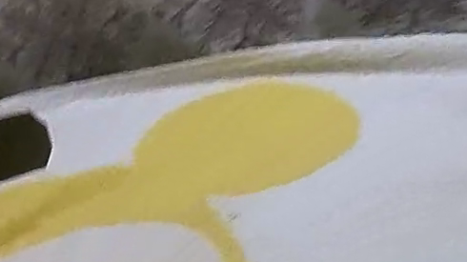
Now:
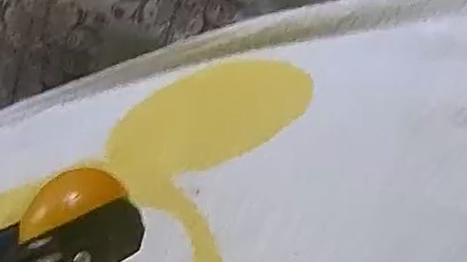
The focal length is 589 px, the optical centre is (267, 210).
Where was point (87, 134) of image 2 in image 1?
[114, 137]
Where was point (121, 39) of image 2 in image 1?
[157, 41]
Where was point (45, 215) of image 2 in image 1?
moved
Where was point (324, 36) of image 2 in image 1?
[371, 72]
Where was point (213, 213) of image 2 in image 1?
[248, 243]
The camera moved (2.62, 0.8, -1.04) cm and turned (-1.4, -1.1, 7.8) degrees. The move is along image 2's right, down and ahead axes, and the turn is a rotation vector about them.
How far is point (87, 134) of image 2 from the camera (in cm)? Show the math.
Match in image 1: (114, 137)
Lens distortion: too large to triangulate
Estimated depth ~ 42.6 cm
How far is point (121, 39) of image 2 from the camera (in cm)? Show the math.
Match in image 1: (157, 41)
Lens distortion: too large to triangulate
Estimated depth ~ 52.7 cm
